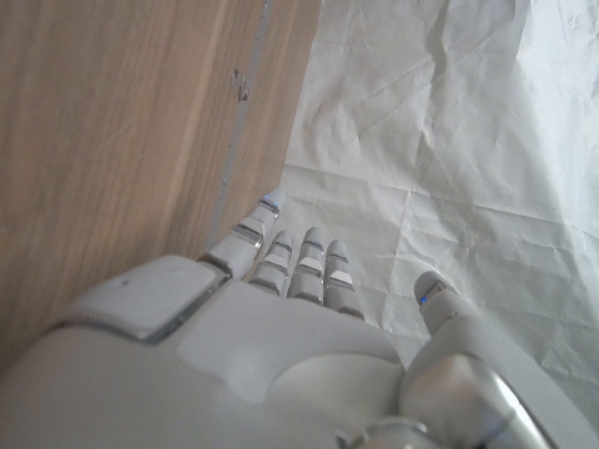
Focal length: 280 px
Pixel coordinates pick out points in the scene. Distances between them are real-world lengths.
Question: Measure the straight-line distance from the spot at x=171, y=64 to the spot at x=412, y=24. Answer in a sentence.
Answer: The spot at x=412, y=24 lies at a distance from the spot at x=171, y=64 of about 0.499m.

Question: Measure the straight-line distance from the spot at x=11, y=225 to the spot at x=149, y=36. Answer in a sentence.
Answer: The spot at x=149, y=36 lies at a distance from the spot at x=11, y=225 of about 0.098m.

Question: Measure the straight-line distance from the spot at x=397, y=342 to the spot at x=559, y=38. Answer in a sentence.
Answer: The spot at x=559, y=38 lies at a distance from the spot at x=397, y=342 of about 0.558m.

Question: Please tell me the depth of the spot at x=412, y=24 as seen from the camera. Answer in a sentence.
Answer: From the viewpoint of this photo, the spot at x=412, y=24 is 0.497m away.

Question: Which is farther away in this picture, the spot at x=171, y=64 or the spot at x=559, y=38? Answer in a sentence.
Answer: As for the spot at x=171, y=64 and the spot at x=559, y=38, the farther away is the spot at x=559, y=38.

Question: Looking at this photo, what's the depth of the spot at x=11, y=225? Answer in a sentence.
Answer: The camera is separated from the spot at x=11, y=225 by 0.105m.

